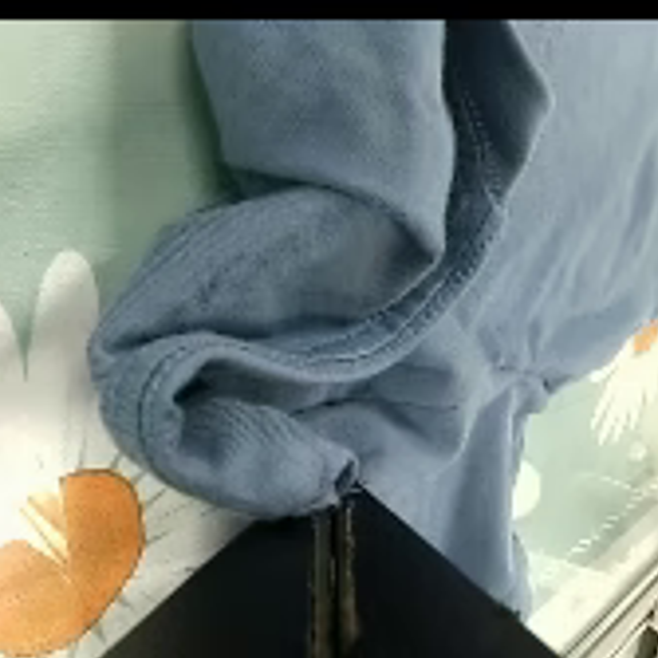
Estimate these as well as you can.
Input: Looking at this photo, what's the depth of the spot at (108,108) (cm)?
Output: 16cm.
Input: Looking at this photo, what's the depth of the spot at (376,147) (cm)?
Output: 16cm.
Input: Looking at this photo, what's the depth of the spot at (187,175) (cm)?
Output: 18cm.
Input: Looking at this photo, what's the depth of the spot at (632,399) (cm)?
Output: 44cm.
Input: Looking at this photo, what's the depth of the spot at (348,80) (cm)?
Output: 16cm.
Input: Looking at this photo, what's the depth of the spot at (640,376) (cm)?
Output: 44cm.
